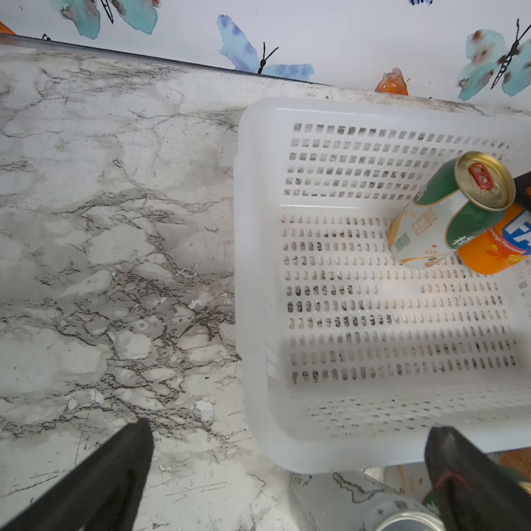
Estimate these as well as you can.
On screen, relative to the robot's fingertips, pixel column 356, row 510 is lower.
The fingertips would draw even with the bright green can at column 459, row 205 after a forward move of 7 inches.
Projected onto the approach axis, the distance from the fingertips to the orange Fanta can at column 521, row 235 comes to 8 inches.
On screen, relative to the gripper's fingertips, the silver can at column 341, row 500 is lower.
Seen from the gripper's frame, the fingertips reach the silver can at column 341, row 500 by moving 1 inch to the right, 3 inches down and 1 inch forward.
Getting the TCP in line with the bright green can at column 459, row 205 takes 5 inches to the right and 1 inch up.
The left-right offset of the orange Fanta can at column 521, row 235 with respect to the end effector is 8 inches to the right.
